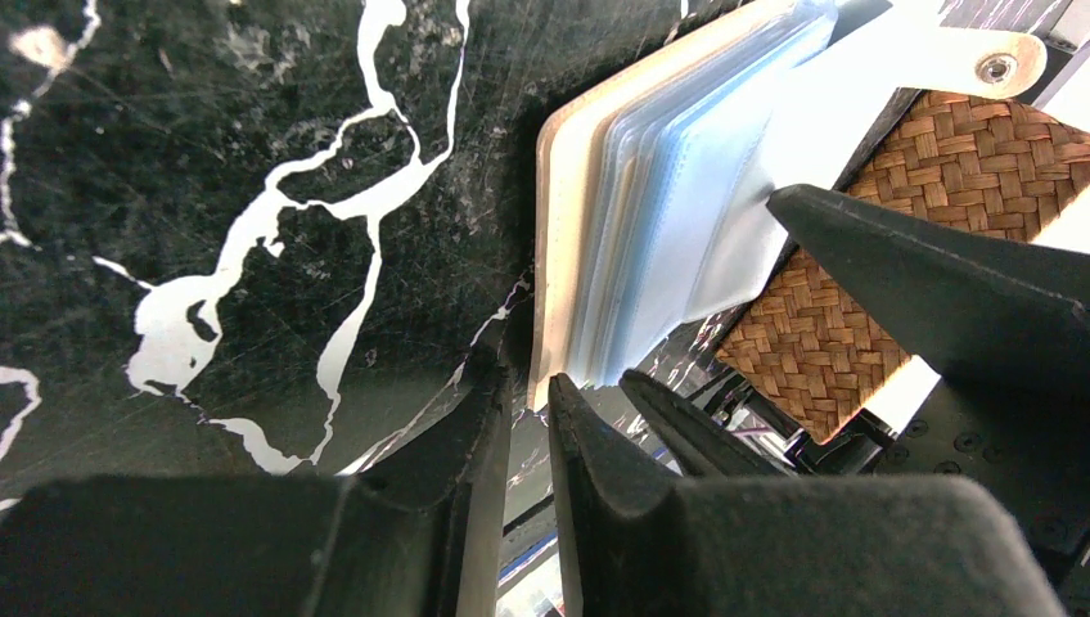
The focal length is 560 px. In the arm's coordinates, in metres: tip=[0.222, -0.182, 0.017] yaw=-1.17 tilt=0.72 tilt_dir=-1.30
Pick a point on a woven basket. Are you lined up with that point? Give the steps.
Woven basket: pixel (978, 166)
Spot straight below the gripper: (512, 365)
Gap right in the picture: about 0.241 m
Gap up in the picture: about -0.035 m (as if seen from straight overhead; perspective puts the point's pixel above the landing spot)
Picture right, in the arm's axes = (cos(yaw), sin(yaw)) = (cos(-1.17), sin(-1.17)) = (0.390, -0.921)
Picture up, in the arm's axes = (-sin(yaw), cos(yaw)) = (0.921, 0.390)
Move = gap right * picture right + gap up * picture up = 0.241 * (0.390, -0.921) + (-0.035) * (0.921, 0.390) = (0.062, -0.236) m
Goal = tip + move = (0.222, -0.182) + (0.062, -0.236) = (0.284, -0.418) m
Length of the move = sqrt(0.062^2 + (-0.236)^2) = 0.244 m
Lined up (within 0.02 m)? 0.244 >= 0.02, so no
